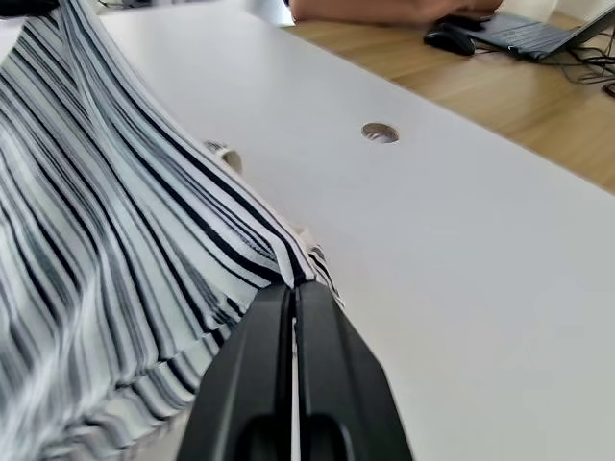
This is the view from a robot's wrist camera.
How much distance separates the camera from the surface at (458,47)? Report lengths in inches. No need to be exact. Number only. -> 22
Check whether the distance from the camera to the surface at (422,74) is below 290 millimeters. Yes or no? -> No.
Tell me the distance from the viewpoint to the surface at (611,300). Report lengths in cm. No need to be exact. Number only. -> 22
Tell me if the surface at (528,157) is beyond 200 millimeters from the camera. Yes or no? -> Yes.
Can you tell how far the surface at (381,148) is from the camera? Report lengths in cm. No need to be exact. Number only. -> 34
